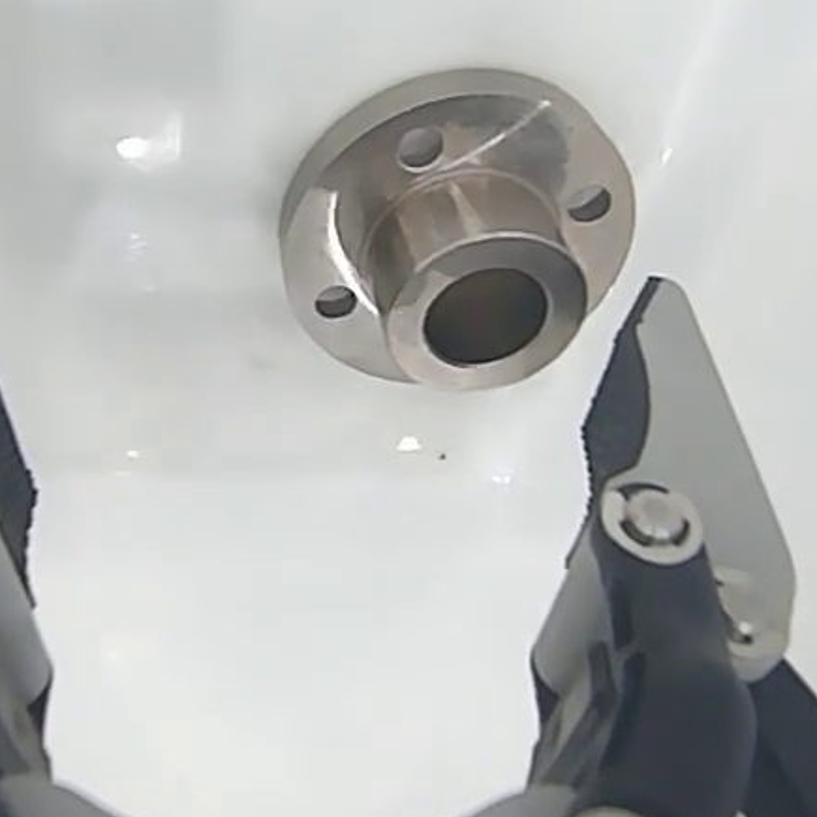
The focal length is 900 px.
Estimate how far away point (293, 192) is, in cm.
13.8
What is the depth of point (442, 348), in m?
0.142
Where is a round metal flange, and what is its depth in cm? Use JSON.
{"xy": [457, 224], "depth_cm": 13.2}
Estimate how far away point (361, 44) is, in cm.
12.7
